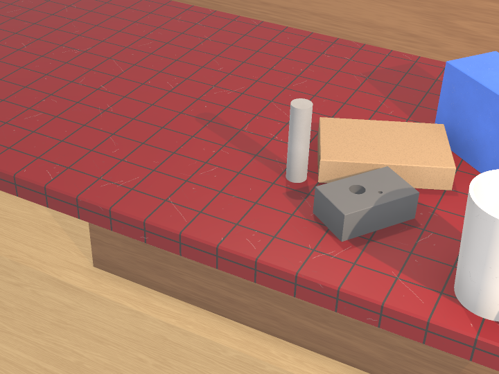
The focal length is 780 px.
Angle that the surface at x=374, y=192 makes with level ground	1°
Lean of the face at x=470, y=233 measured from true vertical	3°
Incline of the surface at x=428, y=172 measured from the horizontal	90°
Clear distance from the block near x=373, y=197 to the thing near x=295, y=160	51 millimetres
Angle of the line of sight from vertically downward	56°
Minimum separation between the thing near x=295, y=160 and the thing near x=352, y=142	12 millimetres
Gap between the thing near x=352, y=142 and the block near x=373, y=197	8 millimetres
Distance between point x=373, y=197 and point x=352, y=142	108 millimetres
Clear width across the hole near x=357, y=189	16 millimetres
